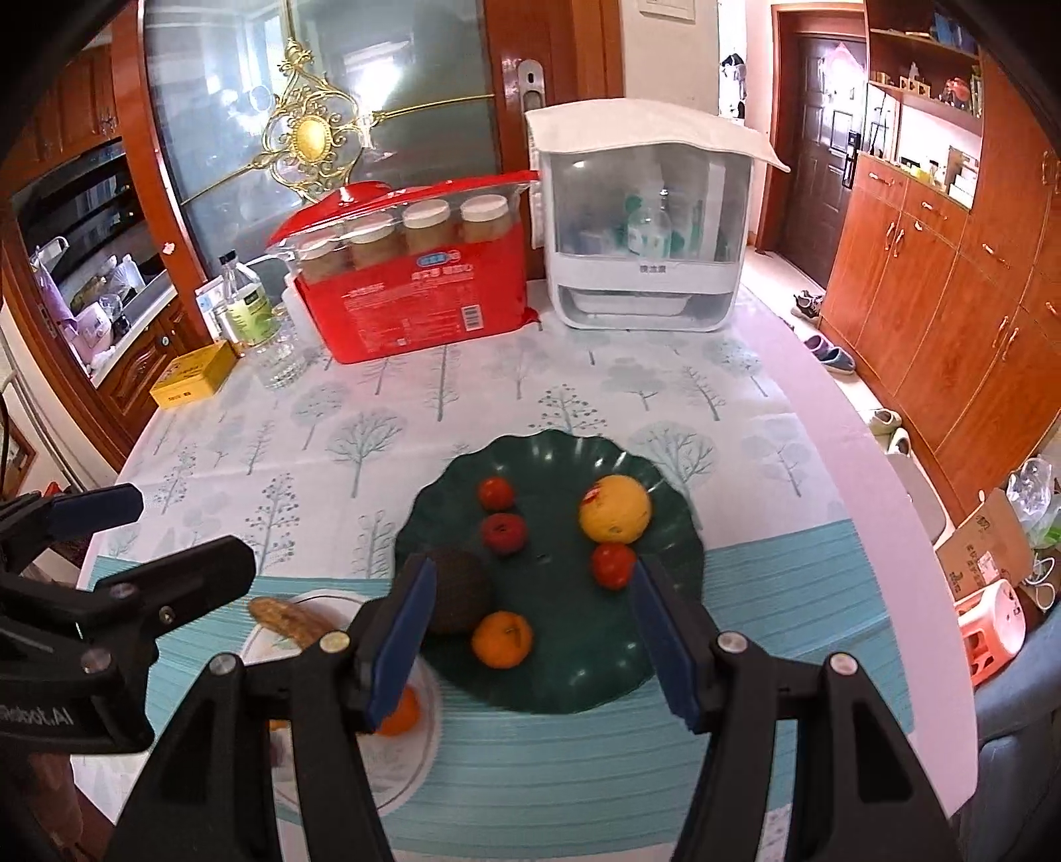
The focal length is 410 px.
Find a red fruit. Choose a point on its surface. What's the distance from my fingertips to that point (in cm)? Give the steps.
Where the fingertips would meet: pixel (535, 567), depth ≈ 12.9 cm
Red fruit: pixel (502, 531), depth ≈ 30.5 cm
Ahead = object depth - fingertip depth = 30.5 - 12.9 = 17.6 cm
Right of the fingertips ≈ -2.3 cm
Down from the fingertips ≈ 2.1 cm
Total distance = √(ahead² + right² + down²) = √(17.6² + (-2.3)² + 2.1²) = 17.9 cm
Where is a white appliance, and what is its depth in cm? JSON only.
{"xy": [646, 187], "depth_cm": 38.1}
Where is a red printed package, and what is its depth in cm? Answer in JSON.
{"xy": [422, 267], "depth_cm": 42.6}
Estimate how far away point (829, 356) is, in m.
1.543
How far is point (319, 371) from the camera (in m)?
0.527
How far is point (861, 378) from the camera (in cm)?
148.9
